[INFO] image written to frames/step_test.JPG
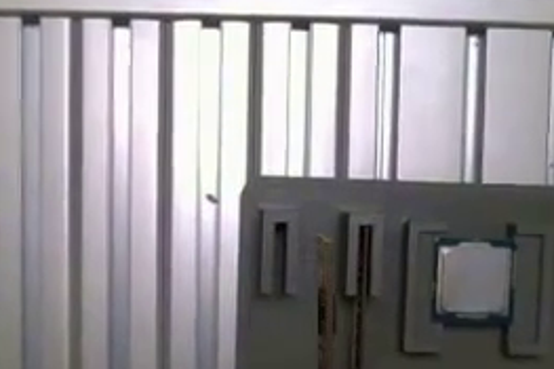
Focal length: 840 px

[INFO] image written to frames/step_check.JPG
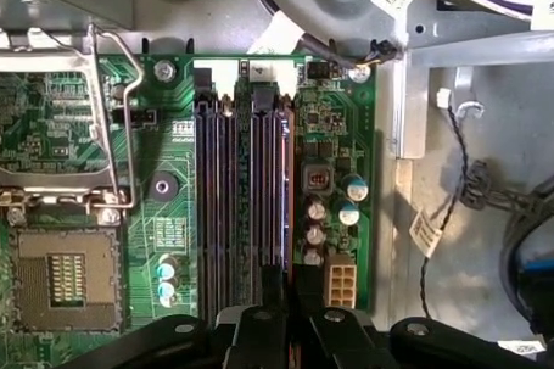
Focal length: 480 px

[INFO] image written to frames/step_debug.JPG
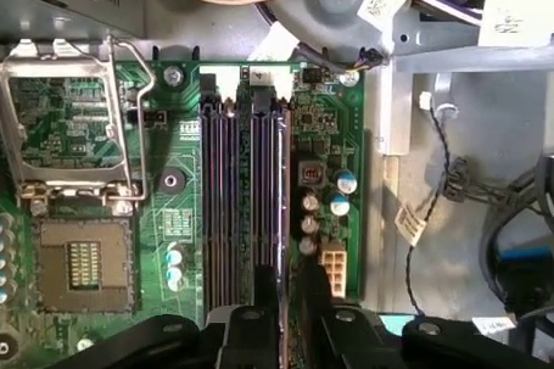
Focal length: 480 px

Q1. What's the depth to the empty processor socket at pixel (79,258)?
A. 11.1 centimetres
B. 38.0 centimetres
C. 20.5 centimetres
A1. C. 20.5 centimetres

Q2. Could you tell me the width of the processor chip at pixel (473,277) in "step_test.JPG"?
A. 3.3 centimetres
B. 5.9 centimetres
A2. A. 3.3 centimetres

